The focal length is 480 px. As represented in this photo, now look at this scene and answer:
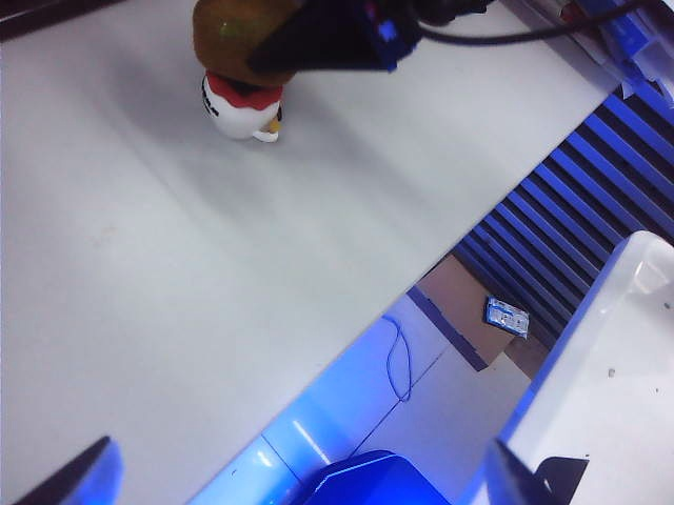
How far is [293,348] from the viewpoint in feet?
0.96

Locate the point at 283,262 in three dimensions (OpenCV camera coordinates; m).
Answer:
(-0.042, 0.006, 0.319)

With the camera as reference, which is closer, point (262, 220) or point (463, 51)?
point (262, 220)

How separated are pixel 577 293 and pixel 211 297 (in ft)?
3.60

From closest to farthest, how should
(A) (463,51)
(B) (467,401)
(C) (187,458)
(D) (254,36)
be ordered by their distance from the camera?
(C) (187,458) → (D) (254,36) → (A) (463,51) → (B) (467,401)

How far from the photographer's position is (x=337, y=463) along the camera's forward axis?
1034 mm

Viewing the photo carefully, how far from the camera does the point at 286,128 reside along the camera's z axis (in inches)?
14.91

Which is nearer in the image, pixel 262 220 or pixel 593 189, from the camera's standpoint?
pixel 262 220

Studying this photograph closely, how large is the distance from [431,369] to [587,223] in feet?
1.66

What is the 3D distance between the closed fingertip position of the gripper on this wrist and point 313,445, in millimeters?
1025

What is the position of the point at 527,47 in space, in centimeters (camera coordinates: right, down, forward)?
(21.2, -24.2, 56.3)

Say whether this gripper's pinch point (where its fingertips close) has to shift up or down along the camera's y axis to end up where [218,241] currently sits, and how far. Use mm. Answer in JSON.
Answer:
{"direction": "up", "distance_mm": 46}

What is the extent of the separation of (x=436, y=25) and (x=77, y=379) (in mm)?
480

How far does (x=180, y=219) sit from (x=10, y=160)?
0.345 feet

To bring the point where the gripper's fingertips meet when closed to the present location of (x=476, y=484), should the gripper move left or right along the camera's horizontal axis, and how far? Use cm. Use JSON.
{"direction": "right", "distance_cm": 9.1}

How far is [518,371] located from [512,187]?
3.277 ft

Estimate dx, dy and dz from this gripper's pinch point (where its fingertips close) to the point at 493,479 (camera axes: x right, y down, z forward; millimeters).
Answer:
(37, 4, -5)

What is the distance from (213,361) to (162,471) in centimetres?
6.0

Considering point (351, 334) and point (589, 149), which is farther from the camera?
point (589, 149)

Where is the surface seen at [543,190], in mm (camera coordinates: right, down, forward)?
(449, -143, 1090)

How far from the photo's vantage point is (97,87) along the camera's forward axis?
339 mm

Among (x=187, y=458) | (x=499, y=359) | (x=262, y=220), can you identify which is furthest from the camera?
(x=499, y=359)

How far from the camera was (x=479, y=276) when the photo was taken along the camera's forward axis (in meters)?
1.34

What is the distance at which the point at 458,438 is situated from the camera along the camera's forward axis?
116.0 cm

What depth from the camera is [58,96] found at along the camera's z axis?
32.5 cm

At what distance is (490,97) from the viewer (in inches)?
19.29

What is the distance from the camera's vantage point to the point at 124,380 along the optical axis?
0.25 metres
